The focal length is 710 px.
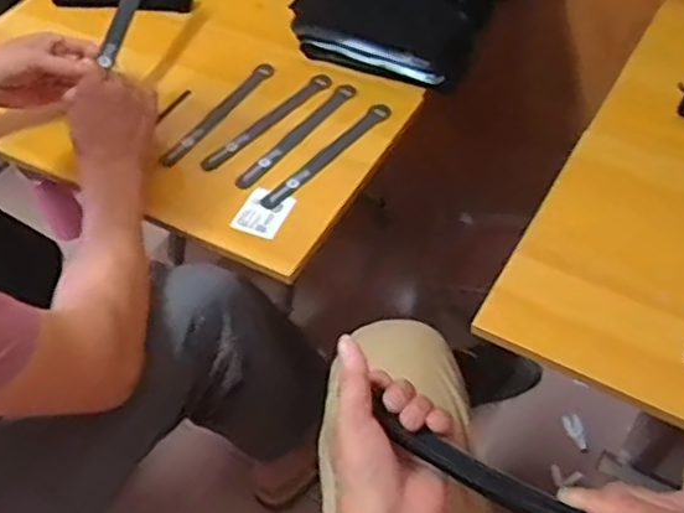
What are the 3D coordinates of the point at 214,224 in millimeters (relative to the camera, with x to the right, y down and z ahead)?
(-133, -33, 758)

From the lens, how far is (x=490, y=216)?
54.77 inches

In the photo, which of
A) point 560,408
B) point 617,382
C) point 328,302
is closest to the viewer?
point 617,382

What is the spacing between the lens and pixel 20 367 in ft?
1.78

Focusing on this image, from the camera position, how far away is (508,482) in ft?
1.50

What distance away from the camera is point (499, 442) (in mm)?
1149

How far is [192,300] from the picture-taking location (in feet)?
2.23

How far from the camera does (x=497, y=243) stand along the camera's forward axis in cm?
143.5

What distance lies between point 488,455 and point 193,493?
46.7 cm

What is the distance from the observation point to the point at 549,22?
1.07 meters

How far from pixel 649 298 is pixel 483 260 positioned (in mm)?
820

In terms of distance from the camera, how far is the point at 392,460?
45.9 cm

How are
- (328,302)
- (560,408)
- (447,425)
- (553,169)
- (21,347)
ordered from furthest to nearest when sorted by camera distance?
(328,302) > (553,169) > (560,408) > (21,347) > (447,425)

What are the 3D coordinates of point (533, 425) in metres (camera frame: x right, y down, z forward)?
(0.307, 0.272, 1.129)

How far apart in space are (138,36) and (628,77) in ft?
2.11

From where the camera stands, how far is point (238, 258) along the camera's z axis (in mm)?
732

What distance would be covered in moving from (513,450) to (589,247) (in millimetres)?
547

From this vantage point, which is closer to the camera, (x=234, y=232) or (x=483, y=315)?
(x=483, y=315)

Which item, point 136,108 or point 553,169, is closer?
point 136,108

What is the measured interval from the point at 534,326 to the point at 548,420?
21.18 inches

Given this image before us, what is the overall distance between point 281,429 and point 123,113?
0.39m

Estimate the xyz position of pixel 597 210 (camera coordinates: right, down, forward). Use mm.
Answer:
(269, -49, 736)
